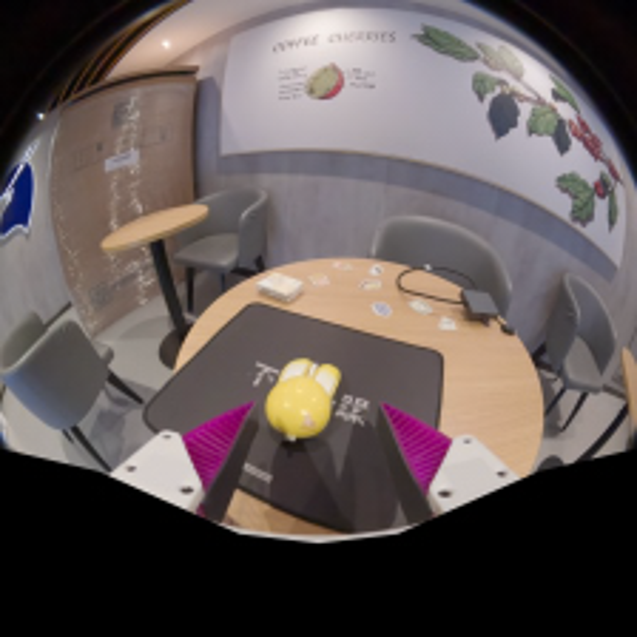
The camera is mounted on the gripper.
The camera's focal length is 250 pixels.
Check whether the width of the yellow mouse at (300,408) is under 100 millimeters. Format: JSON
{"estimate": true}
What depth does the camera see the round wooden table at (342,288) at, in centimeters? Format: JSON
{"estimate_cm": 44.2}
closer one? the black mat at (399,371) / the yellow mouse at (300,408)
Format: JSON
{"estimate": "yellow mouse"}
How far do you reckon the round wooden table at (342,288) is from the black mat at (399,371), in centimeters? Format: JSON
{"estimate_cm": 20.1}
